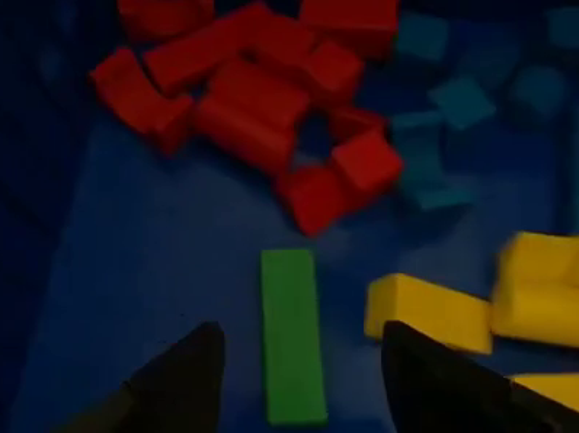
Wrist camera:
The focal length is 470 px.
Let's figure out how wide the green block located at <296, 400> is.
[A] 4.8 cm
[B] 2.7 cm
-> B
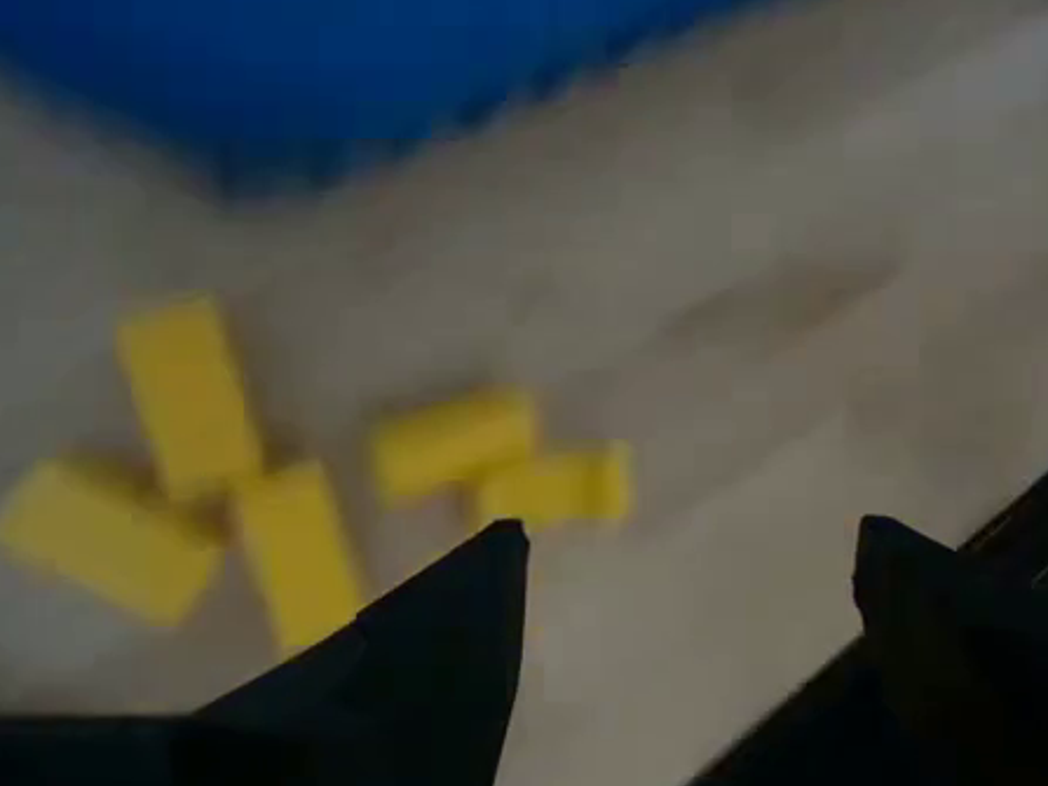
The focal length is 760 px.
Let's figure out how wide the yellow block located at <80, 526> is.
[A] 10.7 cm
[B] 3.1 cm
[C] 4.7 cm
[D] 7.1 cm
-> B
